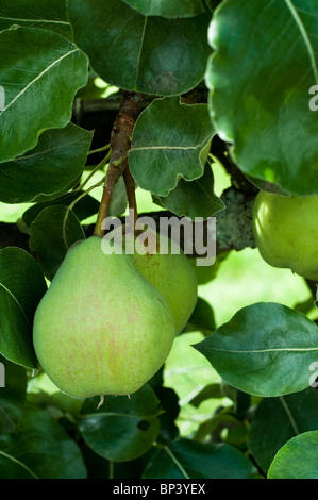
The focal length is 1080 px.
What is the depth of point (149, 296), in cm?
52.3
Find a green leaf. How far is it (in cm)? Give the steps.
Location: (199, 462)
Edges: (150, 462), (252, 464)
Span in the image = √((252 - 150)² + (464 - 462)²) = 102 px
Actual span ≈ 6.6 cm
Distance = focal length × actual span / span in the image = 1080 × 6.6 / 102 = 69.9 cm
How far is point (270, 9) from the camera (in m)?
0.445
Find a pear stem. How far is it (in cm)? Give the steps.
Location: (118, 153)
Edges: (97, 235), (133, 93)
Span in the image = √((133 - 97)² + (235 - 93)²) = 146 px
Actual span ≈ 7.7 cm
Distance = focal length × actual span / span in the image = 1080 × 7.7 / 146 = 57.0 cm
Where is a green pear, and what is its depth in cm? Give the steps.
Location: (101, 323)
Edges: (88, 238), (112, 394)
Span in the image = √((112 - 88)² + (394 - 238)²) = 158 px
Actual span ≈ 7.4 cm
Distance = focal length × actual span / span in the image = 1080 × 7.4 / 158 = 50.6 cm
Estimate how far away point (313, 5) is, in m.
0.450
